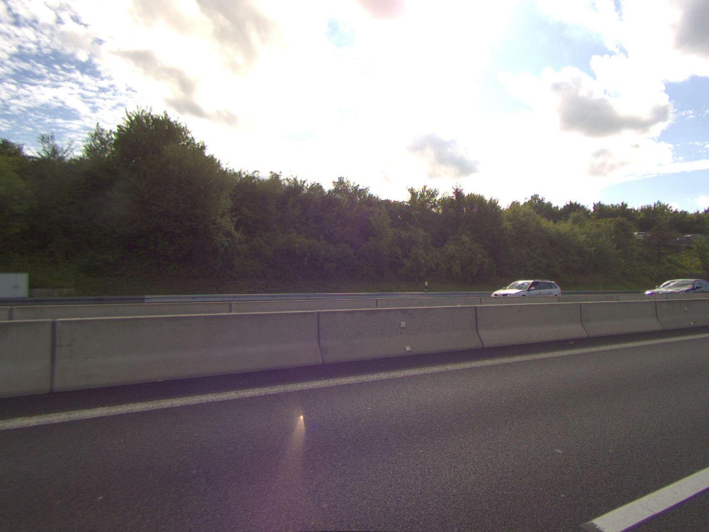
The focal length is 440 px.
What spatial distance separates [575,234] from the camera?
49.4 meters

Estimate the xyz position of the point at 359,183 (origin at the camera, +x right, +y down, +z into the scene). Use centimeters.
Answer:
(43, -696, 3861)

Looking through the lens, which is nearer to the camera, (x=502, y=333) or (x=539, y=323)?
(x=502, y=333)

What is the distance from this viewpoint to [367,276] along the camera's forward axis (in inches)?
1266

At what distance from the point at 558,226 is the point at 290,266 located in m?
32.9

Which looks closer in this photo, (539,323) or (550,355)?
(550,355)

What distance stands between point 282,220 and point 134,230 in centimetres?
1086

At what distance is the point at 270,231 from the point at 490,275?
2066 centimetres

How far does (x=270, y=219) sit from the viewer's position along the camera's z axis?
3218 centimetres

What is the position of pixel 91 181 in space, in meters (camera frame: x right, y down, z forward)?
(-16.31, -5.03, 26.86)

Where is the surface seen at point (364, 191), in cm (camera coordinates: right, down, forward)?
(90, -633, 3848)

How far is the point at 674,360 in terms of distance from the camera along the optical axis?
7.70 m

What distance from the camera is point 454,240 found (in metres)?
38.6

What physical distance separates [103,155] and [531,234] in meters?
39.8

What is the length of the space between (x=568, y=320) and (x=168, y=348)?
8.82m

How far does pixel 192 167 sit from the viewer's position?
83.9 ft

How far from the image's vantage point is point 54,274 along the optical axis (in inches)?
853

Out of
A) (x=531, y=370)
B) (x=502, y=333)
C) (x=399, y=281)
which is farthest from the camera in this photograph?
(x=399, y=281)

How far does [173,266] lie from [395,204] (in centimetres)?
2044

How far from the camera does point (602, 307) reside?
439 inches

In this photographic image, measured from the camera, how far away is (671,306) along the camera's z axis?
13016mm

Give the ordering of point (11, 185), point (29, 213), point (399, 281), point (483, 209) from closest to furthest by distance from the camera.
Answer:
point (11, 185), point (29, 213), point (399, 281), point (483, 209)

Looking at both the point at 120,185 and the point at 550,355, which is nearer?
the point at 550,355
